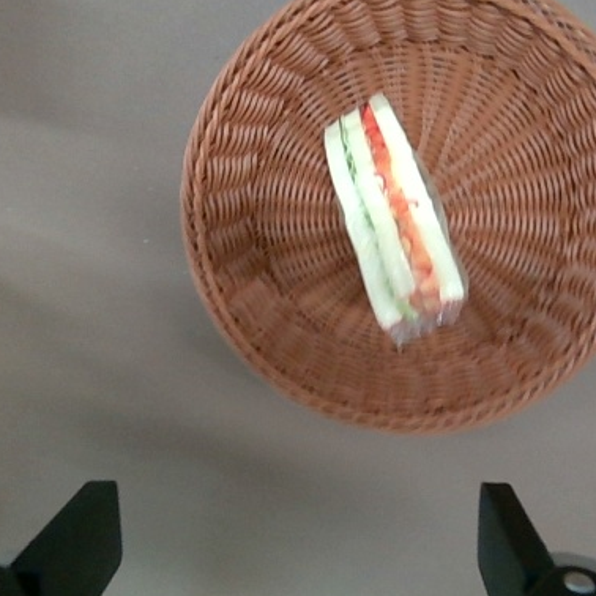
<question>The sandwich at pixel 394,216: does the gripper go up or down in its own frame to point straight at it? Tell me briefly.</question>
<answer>The gripper should go up.</answer>
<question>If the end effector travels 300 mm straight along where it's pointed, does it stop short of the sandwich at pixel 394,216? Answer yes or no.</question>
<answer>No.</answer>
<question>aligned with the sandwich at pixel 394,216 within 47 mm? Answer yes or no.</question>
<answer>No.</answer>
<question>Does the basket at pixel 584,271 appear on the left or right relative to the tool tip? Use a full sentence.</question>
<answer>The side of the gripper that the basket at pixel 584,271 is on is the right.</answer>
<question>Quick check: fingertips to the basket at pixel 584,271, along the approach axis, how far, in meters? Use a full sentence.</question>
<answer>In the gripper's forward direction, the gap from the tips to the basket at pixel 584,271 measures 0.248 m.</answer>
